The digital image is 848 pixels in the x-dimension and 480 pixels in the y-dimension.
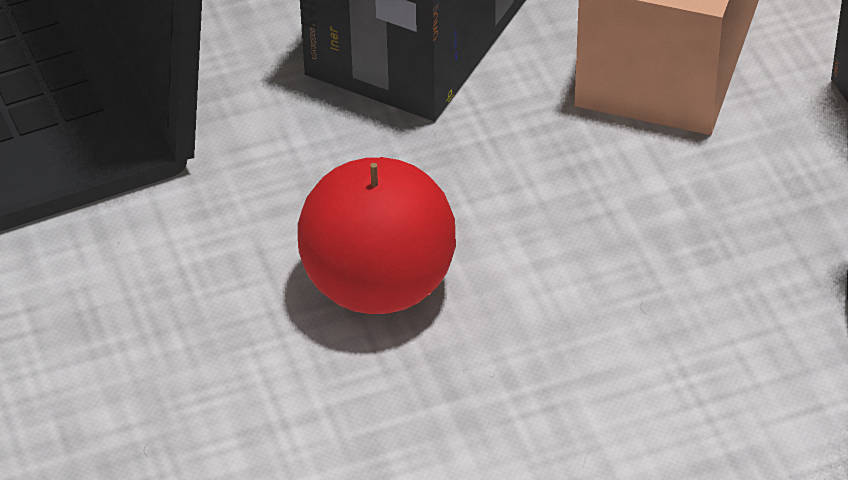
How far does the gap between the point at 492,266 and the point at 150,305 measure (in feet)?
0.434

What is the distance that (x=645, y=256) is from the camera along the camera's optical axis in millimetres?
1003

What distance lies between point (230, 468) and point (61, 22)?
241 mm

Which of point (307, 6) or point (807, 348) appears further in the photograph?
point (307, 6)

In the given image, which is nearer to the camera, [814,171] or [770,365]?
[770,365]

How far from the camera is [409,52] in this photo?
1032 mm

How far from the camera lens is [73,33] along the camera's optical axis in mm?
1076

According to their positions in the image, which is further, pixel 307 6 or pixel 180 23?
pixel 307 6

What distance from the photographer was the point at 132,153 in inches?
40.48

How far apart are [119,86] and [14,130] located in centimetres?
4.7

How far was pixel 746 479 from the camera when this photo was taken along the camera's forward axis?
0.928 m

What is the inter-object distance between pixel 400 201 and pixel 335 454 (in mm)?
96

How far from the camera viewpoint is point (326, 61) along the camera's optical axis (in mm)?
1061

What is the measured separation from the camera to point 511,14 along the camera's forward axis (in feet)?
3.584

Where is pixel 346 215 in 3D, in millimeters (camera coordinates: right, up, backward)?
(-28, 9, -949)

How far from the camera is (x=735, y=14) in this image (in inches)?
40.79

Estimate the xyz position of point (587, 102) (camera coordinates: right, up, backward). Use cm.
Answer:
(6.7, 5.6, -105.6)

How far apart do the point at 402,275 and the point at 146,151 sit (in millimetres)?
137

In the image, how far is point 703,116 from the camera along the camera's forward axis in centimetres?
104.1

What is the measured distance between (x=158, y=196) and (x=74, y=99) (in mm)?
57

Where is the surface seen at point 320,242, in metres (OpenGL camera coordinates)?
(-0.038, -0.001, -0.953)
